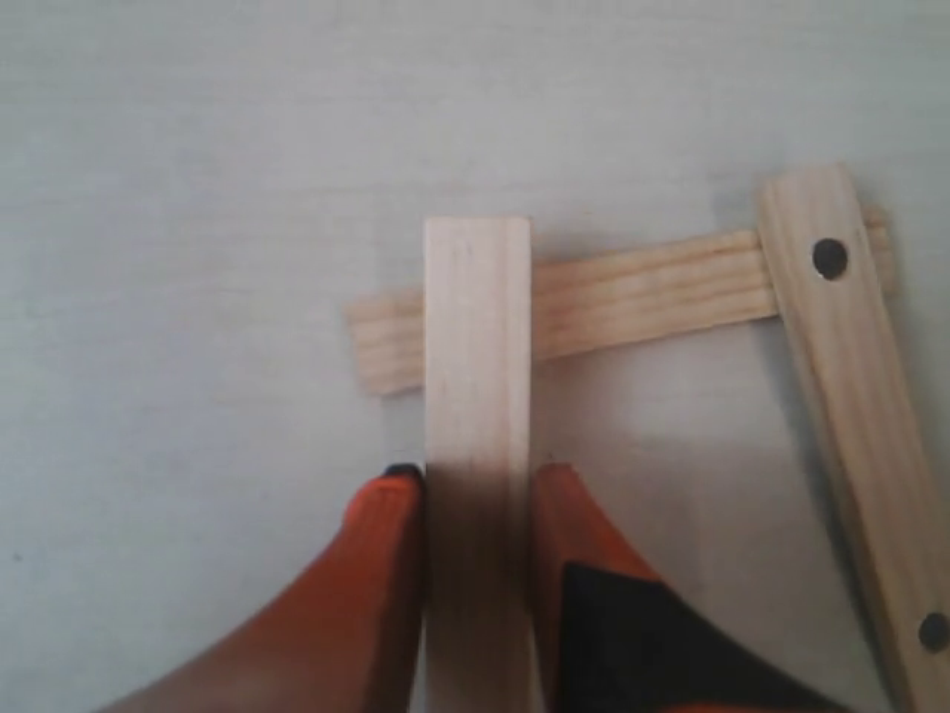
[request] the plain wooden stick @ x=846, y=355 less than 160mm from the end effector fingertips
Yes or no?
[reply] Yes.
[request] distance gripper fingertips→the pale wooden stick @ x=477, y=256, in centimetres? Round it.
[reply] 4cm.
